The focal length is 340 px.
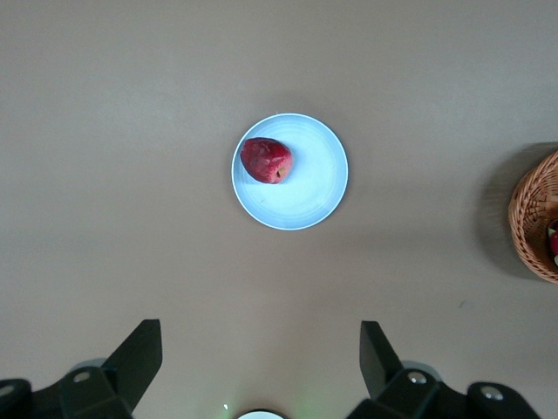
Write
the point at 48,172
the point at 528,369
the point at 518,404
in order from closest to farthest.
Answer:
1. the point at 518,404
2. the point at 48,172
3. the point at 528,369

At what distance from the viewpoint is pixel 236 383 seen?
69.0 cm

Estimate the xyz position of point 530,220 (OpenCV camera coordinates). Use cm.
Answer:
(42.3, 1.2, 57.0)

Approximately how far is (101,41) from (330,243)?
0.530 meters

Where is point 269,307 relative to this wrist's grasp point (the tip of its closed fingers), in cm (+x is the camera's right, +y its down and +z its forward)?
(-1.3, 12.0, 49.0)

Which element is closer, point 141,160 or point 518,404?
point 518,404

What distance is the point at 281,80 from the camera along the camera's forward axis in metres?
0.573

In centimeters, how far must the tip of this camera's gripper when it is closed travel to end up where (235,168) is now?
44.5

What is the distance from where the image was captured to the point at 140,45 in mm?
569

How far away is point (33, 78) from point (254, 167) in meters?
0.427

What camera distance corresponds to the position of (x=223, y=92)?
22.80 inches

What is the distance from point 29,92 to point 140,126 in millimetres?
205

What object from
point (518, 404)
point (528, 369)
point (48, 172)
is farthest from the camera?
point (528, 369)

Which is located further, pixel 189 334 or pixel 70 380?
pixel 189 334

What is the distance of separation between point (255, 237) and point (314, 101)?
26.3cm

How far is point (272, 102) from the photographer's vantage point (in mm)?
580

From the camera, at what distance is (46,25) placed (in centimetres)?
56.8

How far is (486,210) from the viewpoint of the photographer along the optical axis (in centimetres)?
60.3

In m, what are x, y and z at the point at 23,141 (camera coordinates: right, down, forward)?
(-0.470, -0.130, 0.608)

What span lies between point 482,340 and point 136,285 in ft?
2.240

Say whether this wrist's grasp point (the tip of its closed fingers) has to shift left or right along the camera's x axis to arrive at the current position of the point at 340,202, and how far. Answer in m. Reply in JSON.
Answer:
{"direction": "right", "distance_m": 0.116}

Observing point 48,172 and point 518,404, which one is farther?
point 48,172

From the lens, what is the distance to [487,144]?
58.1cm

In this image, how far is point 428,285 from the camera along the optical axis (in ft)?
2.081

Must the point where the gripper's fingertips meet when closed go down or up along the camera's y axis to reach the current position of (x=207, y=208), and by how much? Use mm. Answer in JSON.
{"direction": "up", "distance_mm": 72}

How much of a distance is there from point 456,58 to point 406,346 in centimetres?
53.0

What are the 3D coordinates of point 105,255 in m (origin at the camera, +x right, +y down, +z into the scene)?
(-0.338, 0.081, 0.645)
